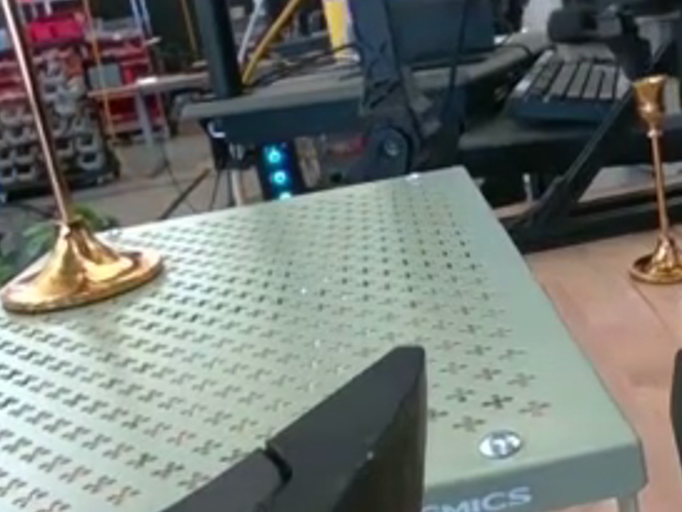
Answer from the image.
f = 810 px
- please estimate depth for the spot at pixel (423,141)
Reply in plain English.
- That's 74.1cm.
- Checking: how far is the spot at pixel (368,103) from the spot at pixel (96,123)? Reply in plain English.
- 374.4cm
- From this vantage point, how far off is the spot at pixel (368,103)? Reply in plain English.
- Roughly 71.8cm from the viewpoint.
- camera to the spot at pixel (88,43) distance pls
Reply in plain English.
- 414.0cm.
- Say the depth of the spot at pixel (96,123). Reply in plain English.
- It's roughly 422.5cm from the lens.
